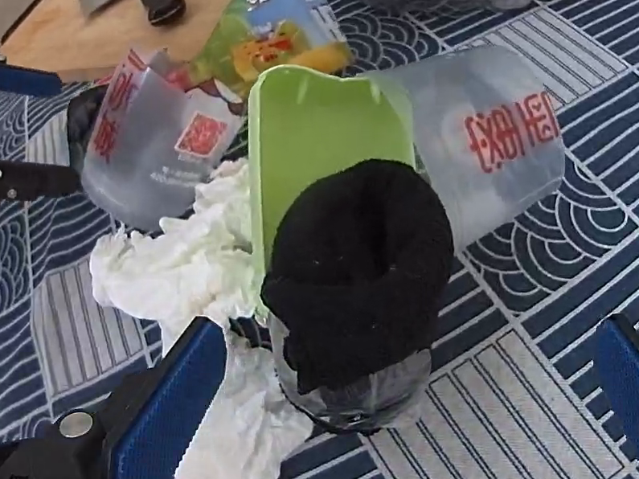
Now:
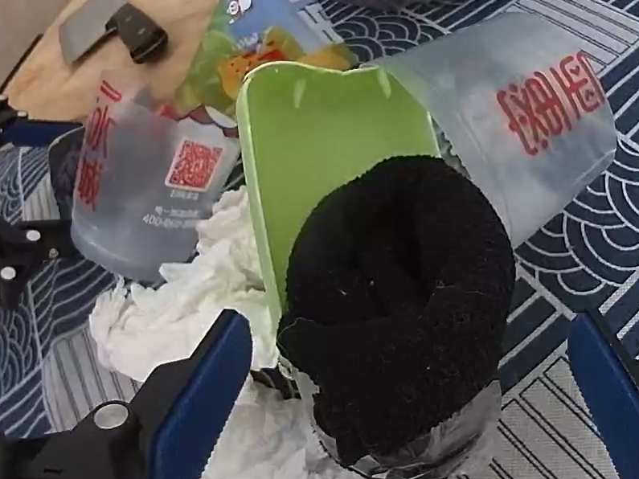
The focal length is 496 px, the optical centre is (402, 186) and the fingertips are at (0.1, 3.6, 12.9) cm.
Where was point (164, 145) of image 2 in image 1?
[176, 112]
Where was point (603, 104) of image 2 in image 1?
[556, 138]
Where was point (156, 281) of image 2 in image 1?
[154, 231]
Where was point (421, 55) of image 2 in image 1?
[410, 72]
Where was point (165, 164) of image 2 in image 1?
[176, 131]
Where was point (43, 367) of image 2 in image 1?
[33, 296]
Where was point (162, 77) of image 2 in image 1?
[177, 44]
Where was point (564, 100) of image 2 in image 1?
[522, 131]
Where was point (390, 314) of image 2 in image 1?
[351, 284]
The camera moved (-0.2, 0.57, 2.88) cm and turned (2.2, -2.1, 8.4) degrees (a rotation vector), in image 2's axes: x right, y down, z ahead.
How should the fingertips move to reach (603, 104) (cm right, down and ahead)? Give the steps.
Same point in image 1: (556, 138)
Lens distortion: too large to triangulate
Depth: about 13.9 cm
Right of the camera: about 6.0 cm
Down from the camera: about -2.5 cm
Offset = (right, down, depth) - fingertips = (6.0, -2.5, 13.9) - (0.1, 3.6, 12.9) = (5.9, -6.1, 1.0) cm
Between the fingers? no
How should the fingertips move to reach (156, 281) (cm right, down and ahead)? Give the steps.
Same point in image 1: (154, 231)
Lens distortion: significant, but it mostly cancels in the depth
With the camera's turn undone = (154, 231) rotated by (-2.2, 2.1, -8.4) degrees = (185, 283)
Shift in x = 185 - 156 = 29 px
Pixels from centre = 185 - 402 = -217 px
Depth = (focal length * move right - pixels from centre * move ahead) / shift = (496 * (-0.2) - (-217) * 2.88) / 29 = (-99.2 - (-624.96)) / 29 = 525.76 / 29 = 18.1 cm
Right of the camera: about -10.0 cm
Down from the camera: about 3.8 cm
Offset = (right, down, depth) - fingertips = (-10.0, 3.8, 18.1) - (0.1, 3.6, 12.9) = (-10.1, 0.2, 5.2) cm
Between the fingers? no
